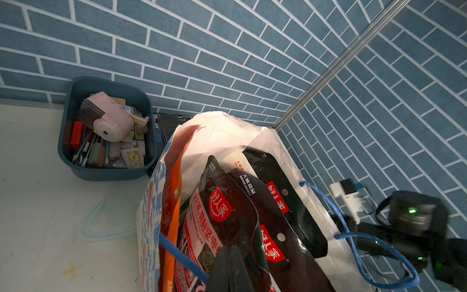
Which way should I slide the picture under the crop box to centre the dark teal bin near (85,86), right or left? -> Right
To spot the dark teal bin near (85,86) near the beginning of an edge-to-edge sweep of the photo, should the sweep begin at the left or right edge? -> Left
